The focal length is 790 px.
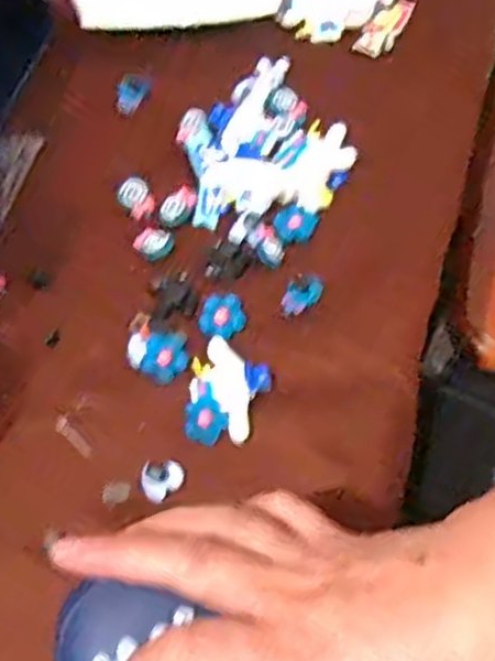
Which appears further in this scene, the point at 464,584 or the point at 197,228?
the point at 197,228

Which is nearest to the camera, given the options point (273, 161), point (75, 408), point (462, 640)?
point (462, 640)

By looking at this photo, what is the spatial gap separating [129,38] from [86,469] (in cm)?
28.1

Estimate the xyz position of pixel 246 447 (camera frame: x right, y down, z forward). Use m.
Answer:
(0.000, 0.062, 0.416)

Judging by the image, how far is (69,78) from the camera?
0.517m

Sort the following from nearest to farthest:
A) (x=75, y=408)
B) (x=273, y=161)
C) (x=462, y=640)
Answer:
1. (x=462, y=640)
2. (x=75, y=408)
3. (x=273, y=161)

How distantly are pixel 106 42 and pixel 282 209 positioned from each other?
0.166 m

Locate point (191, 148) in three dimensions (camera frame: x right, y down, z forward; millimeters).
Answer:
(-34, -111, 497)

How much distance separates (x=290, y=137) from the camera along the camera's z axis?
19.40 inches

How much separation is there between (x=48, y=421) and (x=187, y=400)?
0.251 feet

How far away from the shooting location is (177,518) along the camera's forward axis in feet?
1.004

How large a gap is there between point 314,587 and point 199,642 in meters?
0.044

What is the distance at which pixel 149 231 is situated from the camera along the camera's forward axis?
470 mm

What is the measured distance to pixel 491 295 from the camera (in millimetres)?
651

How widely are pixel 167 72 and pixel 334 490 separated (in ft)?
0.961

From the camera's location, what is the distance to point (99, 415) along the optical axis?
43.4 centimetres

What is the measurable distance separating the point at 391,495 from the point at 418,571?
0.452ft

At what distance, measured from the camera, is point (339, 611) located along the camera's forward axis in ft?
0.874

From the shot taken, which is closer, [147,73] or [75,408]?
[75,408]

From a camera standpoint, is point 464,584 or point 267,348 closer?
point 464,584

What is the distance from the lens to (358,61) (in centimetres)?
52.2

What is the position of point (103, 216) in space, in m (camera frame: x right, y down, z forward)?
(-0.086, -0.068, 0.487)

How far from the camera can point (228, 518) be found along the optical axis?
1.001ft
